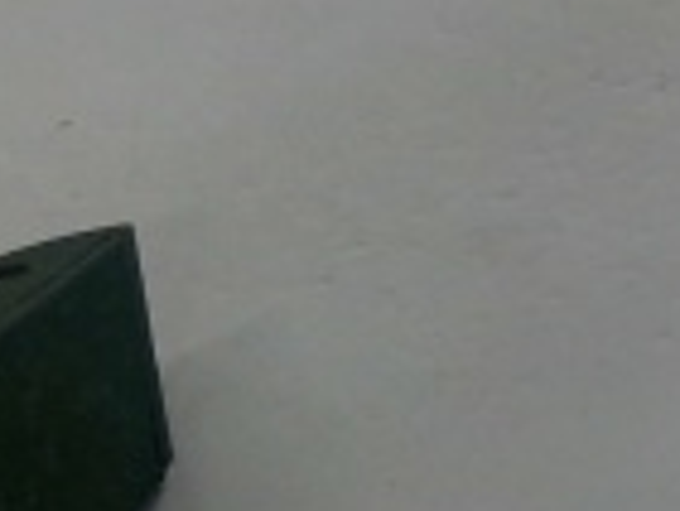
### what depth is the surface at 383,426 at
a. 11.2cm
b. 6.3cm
a.

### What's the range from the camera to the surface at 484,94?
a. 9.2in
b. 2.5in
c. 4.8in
c.

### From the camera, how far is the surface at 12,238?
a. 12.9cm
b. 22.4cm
a.

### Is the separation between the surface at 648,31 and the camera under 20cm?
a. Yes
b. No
a.

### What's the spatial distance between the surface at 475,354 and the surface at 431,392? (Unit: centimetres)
0.6cm

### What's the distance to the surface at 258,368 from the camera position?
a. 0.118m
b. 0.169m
a.

